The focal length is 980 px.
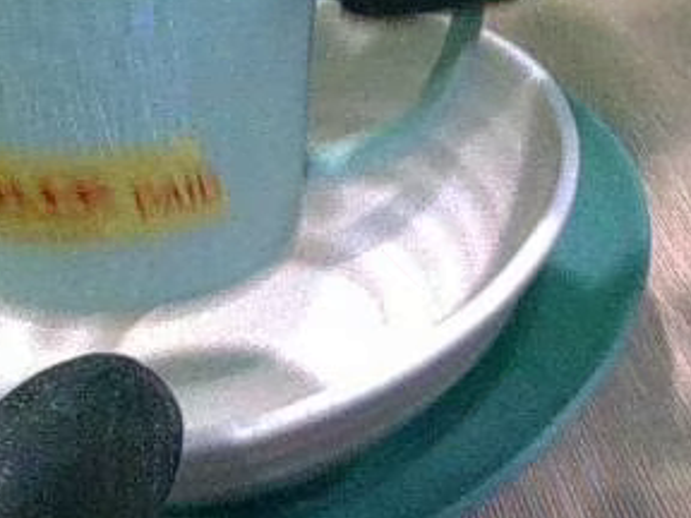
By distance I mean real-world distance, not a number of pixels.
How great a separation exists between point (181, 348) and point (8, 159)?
9.9 cm

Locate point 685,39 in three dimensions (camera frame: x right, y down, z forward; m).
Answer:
(0.124, -0.080, 0.358)

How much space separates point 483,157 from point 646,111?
12.3cm

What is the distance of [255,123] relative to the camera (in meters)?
0.164

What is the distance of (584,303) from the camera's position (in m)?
0.216

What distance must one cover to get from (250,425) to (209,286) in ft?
0.097

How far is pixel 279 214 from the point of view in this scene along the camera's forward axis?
0.177 meters

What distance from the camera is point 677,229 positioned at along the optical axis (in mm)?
275

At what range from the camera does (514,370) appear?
0.676 feet

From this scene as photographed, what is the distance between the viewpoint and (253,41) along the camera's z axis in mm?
156

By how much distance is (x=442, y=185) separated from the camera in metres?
0.234

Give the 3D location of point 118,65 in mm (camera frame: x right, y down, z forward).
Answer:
(-33, -28, 147)

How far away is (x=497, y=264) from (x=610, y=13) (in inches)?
8.32

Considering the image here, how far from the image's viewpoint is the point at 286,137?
172 millimetres

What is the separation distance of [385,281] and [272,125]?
7.9 cm

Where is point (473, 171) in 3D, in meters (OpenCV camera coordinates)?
(0.029, -0.020, 0.226)

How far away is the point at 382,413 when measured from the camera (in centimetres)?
16.6
